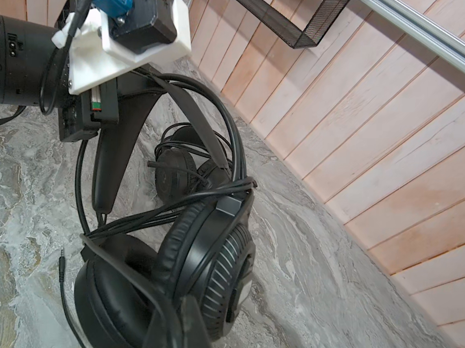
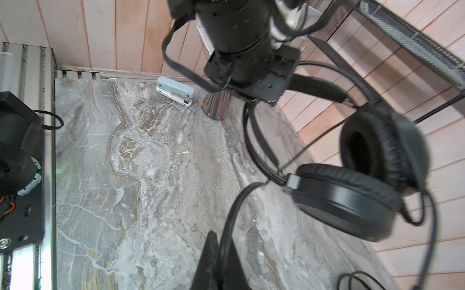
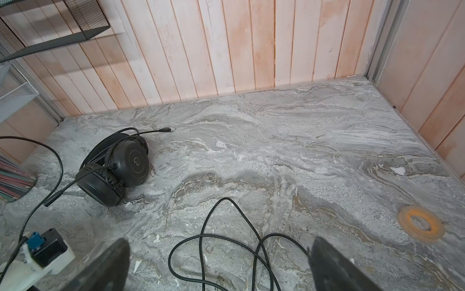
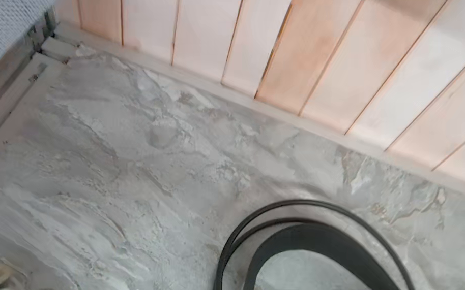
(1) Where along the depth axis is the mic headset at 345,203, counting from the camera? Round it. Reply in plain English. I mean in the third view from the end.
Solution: It's 18 centimetres away.
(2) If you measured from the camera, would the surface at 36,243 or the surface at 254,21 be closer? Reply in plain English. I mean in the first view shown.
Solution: The surface at 36,243, by the look of it.
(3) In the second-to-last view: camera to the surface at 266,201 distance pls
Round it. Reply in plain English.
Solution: Somewhere near 37 centimetres.
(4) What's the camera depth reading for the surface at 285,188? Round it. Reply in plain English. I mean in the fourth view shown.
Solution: Roughly 39 centimetres from the viewpoint.
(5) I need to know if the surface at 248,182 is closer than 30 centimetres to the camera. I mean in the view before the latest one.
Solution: No
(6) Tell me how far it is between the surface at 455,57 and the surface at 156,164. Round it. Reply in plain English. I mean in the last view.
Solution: They're about 34 centimetres apart.
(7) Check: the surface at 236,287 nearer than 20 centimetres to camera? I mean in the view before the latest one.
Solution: No
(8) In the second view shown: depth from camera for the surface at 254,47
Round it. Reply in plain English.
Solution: I'd estimate 15 centimetres.
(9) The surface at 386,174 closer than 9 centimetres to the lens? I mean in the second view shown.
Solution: No
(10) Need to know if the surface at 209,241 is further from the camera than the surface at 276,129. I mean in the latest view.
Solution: No
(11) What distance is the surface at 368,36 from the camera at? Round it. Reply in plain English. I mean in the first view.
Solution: 63 centimetres, roughly.
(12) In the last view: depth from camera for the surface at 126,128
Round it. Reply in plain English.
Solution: 38 centimetres from the camera.
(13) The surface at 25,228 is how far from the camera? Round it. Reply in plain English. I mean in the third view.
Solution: 41 centimetres or so.
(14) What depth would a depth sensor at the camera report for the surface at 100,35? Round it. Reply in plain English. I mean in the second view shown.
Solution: Somewhere near 42 centimetres.
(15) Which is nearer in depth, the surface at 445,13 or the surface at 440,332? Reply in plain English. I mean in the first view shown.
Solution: The surface at 445,13 is closest.
